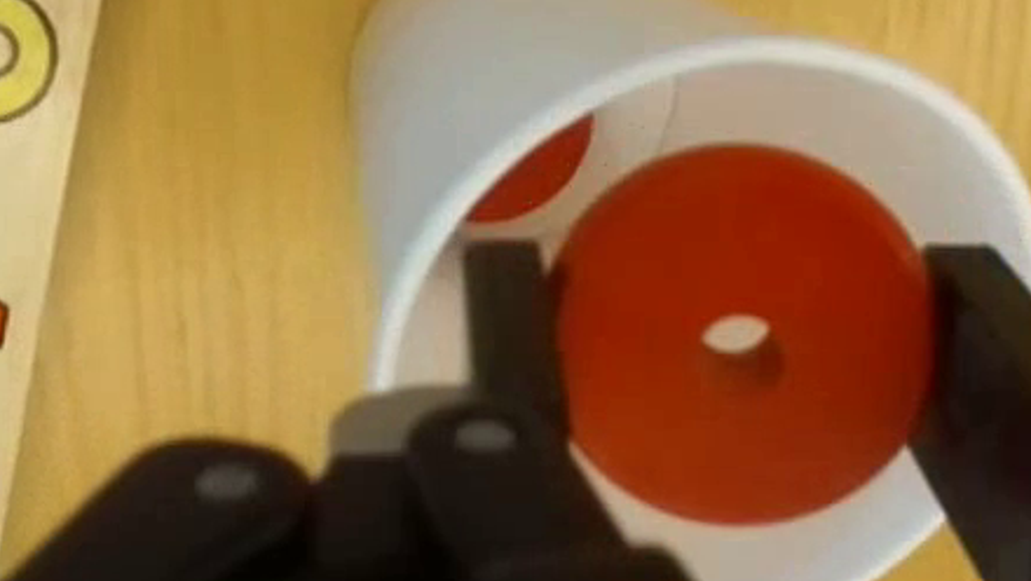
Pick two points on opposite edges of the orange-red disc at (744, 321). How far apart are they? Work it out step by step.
Real span ≈ 3.7 cm
Edge pixels: (738, 145), (751, 524)
Span in pixels = √((751 - 738)² + (524 - 145)²) = 379 px
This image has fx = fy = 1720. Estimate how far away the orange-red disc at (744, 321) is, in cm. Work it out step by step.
Depth = focal length × real span / span in pixels = 1720 × 3.7 / 379 = 16.8 cm
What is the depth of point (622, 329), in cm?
16.2
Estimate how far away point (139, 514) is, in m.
0.11
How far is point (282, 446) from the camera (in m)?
0.33
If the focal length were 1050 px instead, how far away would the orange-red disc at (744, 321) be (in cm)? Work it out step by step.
Depth = focal length × real span / span in pixels = 1050 × 3.7 / 379 = 10.3 cm
